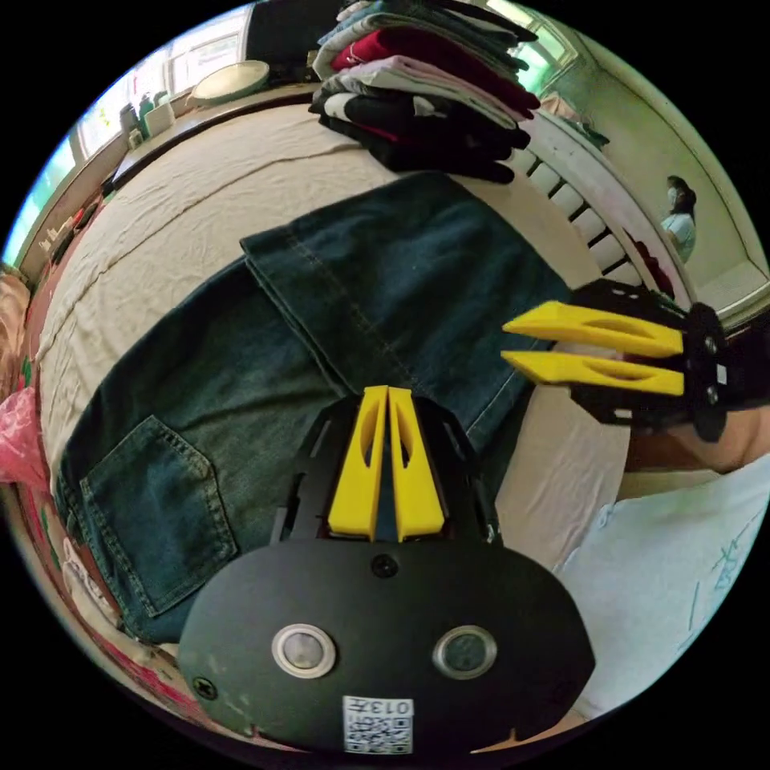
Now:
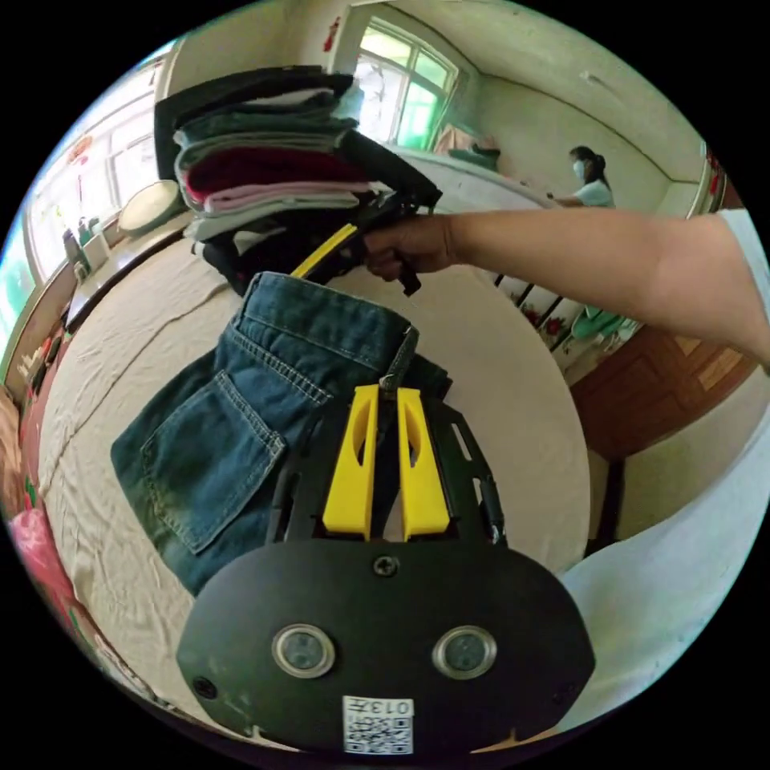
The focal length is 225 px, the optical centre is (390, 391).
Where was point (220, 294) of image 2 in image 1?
[347, 152]
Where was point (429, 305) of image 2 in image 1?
[550, 241]
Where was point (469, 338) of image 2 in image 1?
[578, 283]
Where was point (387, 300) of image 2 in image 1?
[519, 220]
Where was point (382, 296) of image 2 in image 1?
[515, 214]
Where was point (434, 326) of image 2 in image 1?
[555, 260]
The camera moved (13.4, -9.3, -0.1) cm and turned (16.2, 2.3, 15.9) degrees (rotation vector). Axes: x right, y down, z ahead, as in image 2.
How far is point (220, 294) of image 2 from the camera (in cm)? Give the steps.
Same point in image 1: (347, 152)
Lens distortion: too large to triangulate
Depth by eye ≈ 31.1 cm
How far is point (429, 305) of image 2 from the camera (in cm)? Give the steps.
Same point in image 1: (550, 241)
Lens distortion: too large to triangulate
Depth by eye ≈ 37.2 cm
